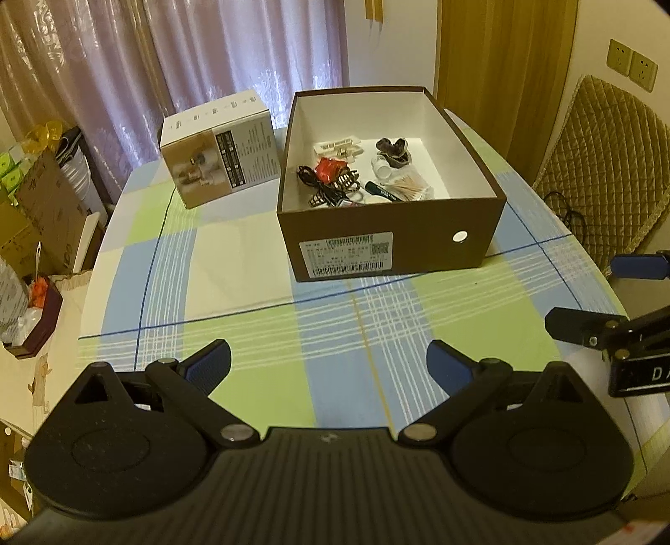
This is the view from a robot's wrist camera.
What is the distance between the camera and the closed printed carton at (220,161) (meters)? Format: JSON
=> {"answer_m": 0.463}
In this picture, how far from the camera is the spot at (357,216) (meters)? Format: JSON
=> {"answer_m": 0.306}
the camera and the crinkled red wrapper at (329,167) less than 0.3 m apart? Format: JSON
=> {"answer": false}
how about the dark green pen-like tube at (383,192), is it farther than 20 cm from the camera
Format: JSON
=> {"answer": true}
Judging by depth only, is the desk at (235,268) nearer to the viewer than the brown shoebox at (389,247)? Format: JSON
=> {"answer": false}
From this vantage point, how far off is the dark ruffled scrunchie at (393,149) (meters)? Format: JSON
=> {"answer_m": 0.509}
